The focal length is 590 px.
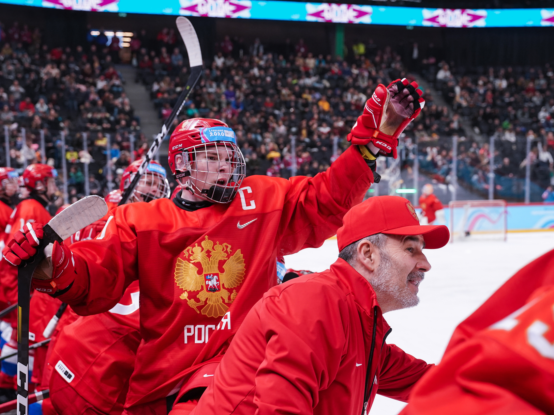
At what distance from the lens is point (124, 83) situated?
60.3 ft

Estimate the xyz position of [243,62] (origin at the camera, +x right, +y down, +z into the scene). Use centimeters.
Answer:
(-111, -476, 1931)

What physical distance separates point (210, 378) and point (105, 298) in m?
0.48

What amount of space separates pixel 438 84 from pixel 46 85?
1309 cm

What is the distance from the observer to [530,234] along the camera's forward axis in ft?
40.7

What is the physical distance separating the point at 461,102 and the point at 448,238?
19416 mm

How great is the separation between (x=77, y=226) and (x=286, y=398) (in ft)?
3.24

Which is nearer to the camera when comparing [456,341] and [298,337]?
[456,341]

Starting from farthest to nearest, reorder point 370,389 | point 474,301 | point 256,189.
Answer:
1. point 474,301
2. point 256,189
3. point 370,389

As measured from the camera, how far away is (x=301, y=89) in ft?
62.0

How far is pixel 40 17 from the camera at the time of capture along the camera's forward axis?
19.2 metres

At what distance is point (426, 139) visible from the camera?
12.3 metres

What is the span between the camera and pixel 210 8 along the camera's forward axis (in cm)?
1966

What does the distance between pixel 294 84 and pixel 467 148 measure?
309 inches

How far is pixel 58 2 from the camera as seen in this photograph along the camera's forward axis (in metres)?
17.8

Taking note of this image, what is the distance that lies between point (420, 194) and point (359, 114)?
666cm

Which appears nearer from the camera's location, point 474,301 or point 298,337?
point 298,337

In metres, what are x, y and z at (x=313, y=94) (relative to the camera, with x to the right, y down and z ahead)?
(1.18, -3.64, 18.79)

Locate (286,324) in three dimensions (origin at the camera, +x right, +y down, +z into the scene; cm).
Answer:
(2, 23, 113)

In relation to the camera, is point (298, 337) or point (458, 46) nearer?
point (298, 337)

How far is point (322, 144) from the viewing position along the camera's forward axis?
13.1 metres

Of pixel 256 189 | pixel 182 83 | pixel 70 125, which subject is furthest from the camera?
pixel 182 83

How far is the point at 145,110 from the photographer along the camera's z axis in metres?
17.4
